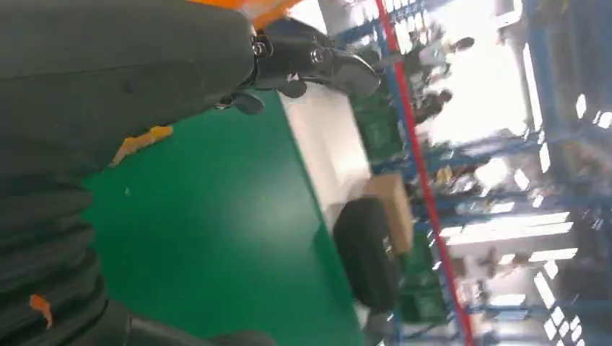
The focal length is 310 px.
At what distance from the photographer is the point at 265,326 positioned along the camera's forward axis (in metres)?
0.46

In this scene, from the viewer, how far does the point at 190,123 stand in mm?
415

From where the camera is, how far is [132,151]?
32.6 centimetres

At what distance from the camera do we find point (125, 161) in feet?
1.05
